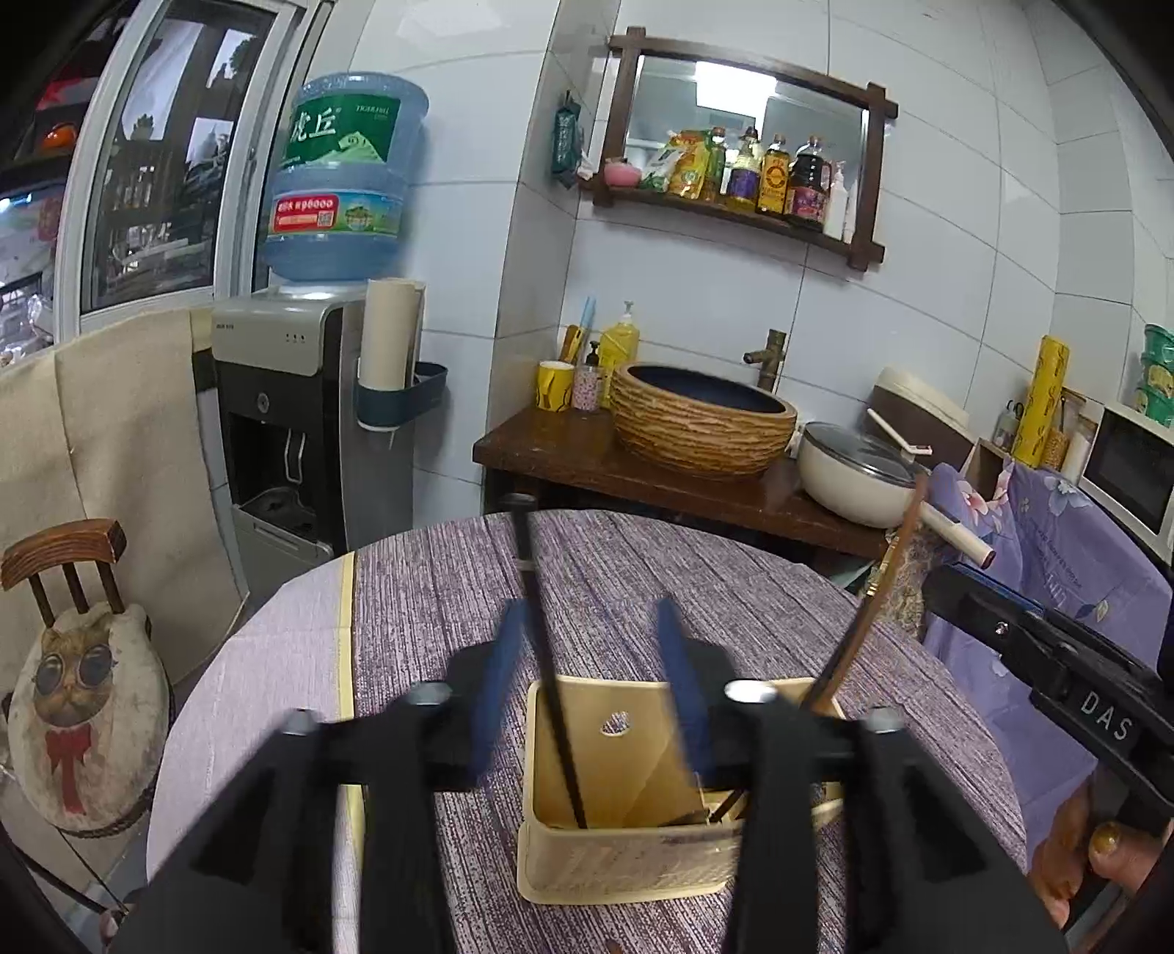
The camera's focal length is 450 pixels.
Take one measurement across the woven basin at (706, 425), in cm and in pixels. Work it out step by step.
True span ≈ 33.3 cm
Opposite edges: (611, 401), (786, 445)
Span in pixels = sqrt((786 - 611)^2 + (445 - 401)^2) = 180 px
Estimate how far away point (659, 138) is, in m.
0.86
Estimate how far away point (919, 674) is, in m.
0.39
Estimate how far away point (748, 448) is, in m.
0.74
